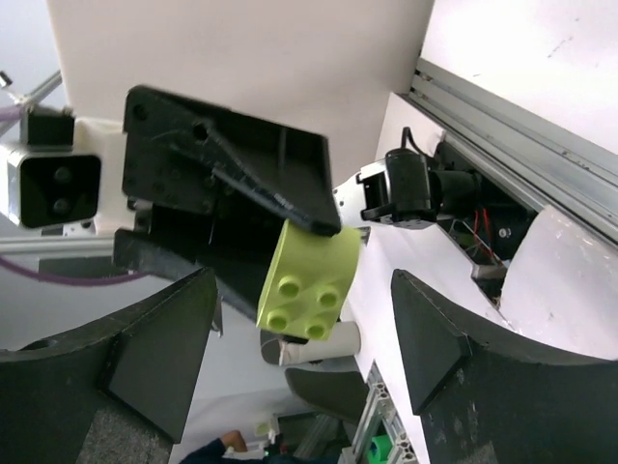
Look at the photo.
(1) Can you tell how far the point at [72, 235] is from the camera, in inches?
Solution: 27.3 in
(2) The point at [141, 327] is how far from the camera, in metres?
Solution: 0.089 m
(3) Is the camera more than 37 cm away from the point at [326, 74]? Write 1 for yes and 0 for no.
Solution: 1
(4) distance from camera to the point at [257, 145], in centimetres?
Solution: 19.2 cm
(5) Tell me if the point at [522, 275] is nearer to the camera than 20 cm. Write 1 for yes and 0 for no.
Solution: 0
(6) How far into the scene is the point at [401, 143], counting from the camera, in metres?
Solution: 0.599 m
